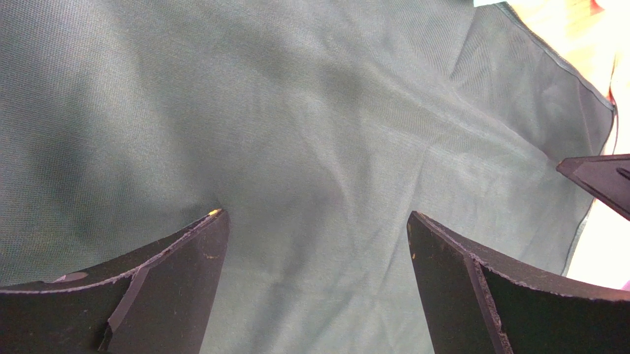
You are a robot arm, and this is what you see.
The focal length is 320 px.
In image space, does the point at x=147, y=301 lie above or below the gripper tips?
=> In the 2D image, the point at x=147, y=301 is below the gripper tips.
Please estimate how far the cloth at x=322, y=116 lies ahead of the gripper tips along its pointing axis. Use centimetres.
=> About 5.7 cm, forward only.
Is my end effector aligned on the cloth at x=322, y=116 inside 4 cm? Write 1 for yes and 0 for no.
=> 1
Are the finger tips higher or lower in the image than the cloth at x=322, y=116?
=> In the image, the finger tips appear lower than the cloth at x=322, y=116.
